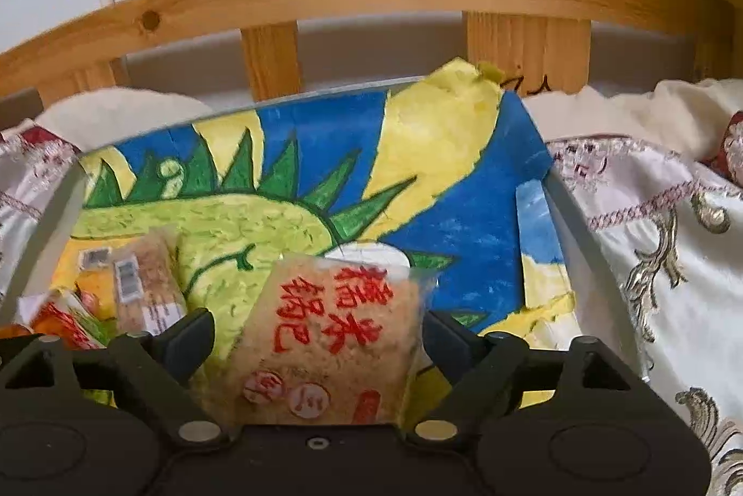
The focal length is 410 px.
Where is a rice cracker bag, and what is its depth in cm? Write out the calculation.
Pixel: (336, 337)
Edge pixels: (240, 335), (416, 359)
Apparent span = sqrt((416 - 240)^2 + (359 - 335)^2) = 178 px
True span ≈ 7.4 cm
Depth = focal length * true span / apparent span = 410 * 7.4 / 178 = 17.0 cm
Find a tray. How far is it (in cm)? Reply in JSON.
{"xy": [562, 218], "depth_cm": 18.2}
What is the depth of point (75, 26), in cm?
32.0
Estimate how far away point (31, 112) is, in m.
0.382
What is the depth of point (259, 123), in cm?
29.8
